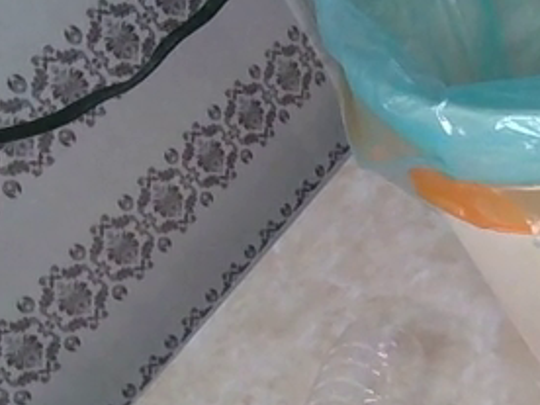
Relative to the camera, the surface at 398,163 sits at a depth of 23.7cm.
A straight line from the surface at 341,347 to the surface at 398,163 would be 28.8cm long.
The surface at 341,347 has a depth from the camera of 50.4cm.
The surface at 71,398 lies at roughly 71.2cm from the camera.
